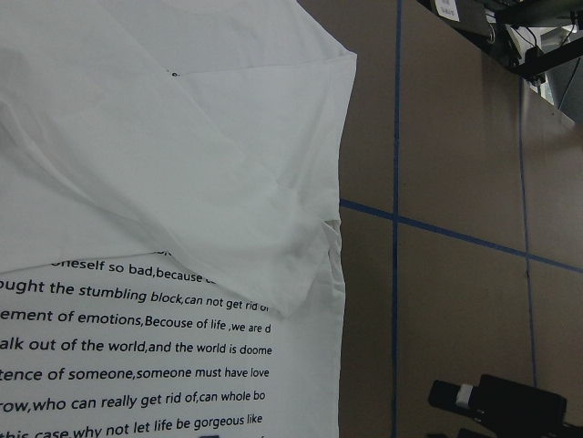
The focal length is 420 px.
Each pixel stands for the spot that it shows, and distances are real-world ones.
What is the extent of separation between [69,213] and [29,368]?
0.413 ft

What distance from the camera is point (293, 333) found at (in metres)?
0.485

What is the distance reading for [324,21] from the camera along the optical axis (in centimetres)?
59.4

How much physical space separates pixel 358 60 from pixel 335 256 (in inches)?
11.80

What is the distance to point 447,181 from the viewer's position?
721 millimetres

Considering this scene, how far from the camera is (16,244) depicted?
0.334m

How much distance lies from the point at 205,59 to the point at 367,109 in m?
0.260

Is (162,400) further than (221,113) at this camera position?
No

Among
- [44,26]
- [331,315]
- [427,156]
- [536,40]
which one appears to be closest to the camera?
[44,26]

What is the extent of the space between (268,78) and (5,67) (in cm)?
27.1

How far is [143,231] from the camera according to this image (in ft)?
1.300

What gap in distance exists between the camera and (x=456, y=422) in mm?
644

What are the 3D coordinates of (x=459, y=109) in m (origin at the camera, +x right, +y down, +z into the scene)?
(0.308, -0.205, 0.780)

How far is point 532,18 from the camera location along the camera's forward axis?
2.836 ft

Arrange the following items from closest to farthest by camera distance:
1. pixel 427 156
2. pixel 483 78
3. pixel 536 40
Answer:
pixel 427 156
pixel 483 78
pixel 536 40

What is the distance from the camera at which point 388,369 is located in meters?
0.571

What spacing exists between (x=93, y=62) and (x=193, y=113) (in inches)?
4.04

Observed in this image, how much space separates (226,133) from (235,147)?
0.058 feet

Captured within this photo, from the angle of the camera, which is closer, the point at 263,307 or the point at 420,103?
the point at 263,307

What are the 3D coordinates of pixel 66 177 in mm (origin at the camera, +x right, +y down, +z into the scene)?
(-193, -38, 361)

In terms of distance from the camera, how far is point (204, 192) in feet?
1.439

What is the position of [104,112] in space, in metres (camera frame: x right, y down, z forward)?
(-0.172, -0.100, 0.389)

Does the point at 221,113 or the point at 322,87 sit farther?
the point at 322,87
